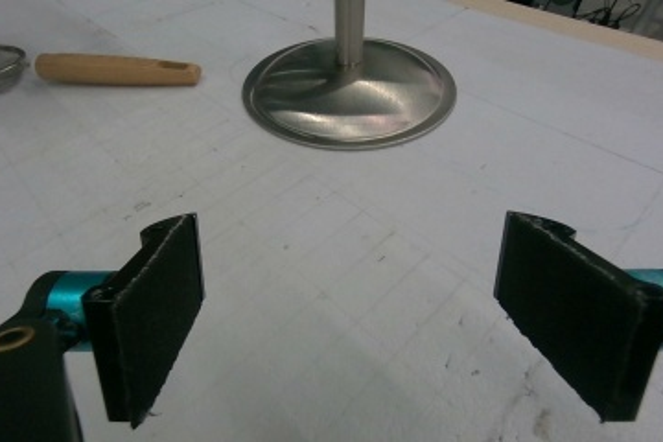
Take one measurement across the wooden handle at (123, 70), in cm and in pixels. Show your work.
Real span ≈ 11.9 cm
Edge pixels: (35, 67), (199, 74)
Apparent span = √((199 − 35)² + (74 − 67)²) = 164 px
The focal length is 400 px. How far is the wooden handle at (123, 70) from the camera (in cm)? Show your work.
Depth = focal length × real span ÷ apparent span = 400 × 11.9 ÷ 164 = 29.0 cm
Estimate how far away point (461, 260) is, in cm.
17.5
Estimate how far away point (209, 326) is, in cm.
15.9
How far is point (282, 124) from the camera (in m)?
0.245
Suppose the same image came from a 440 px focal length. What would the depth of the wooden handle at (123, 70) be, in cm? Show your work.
Depth = focal length × real span ÷ apparent span = 440 × 11.9 ÷ 164 = 31.9 cm
